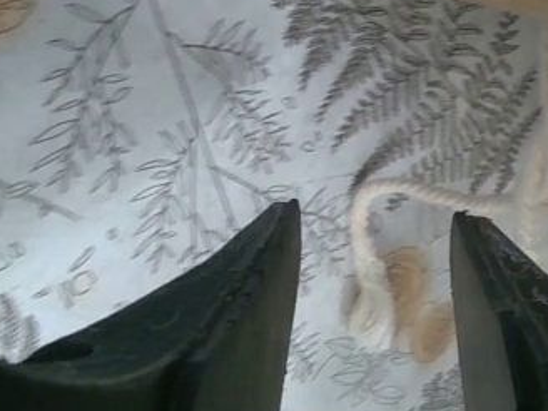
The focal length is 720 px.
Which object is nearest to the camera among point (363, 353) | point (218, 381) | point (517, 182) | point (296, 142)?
point (218, 381)

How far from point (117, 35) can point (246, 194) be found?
0.06 meters

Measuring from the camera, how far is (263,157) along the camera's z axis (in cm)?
20.8

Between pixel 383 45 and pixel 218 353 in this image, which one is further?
pixel 383 45

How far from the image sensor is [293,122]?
0.21 meters

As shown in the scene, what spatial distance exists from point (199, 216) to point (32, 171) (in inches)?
1.88

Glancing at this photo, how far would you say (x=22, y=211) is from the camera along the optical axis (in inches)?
6.83

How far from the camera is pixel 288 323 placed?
0.14m

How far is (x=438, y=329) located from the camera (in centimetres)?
29.7

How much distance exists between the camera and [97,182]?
0.18 m

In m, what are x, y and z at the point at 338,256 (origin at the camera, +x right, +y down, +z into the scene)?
(0.022, 0.017, 0.243)

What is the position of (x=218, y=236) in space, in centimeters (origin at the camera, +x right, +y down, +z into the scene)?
(-1.5, 0.8, 20.9)

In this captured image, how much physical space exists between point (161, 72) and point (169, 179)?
0.094 ft

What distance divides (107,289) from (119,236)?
0.59 inches

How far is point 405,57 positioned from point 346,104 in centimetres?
2.7

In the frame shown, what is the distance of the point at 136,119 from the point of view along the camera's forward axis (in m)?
0.18

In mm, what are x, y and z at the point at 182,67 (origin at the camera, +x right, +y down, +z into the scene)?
(-22, -34, 182)

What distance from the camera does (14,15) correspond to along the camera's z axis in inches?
6.11

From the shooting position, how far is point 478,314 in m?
0.11

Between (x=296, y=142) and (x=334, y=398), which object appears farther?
(x=334, y=398)

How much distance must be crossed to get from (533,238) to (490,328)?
23.5 cm

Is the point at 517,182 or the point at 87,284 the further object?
the point at 517,182

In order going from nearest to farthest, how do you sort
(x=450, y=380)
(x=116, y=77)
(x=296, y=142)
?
(x=116, y=77)
(x=296, y=142)
(x=450, y=380)
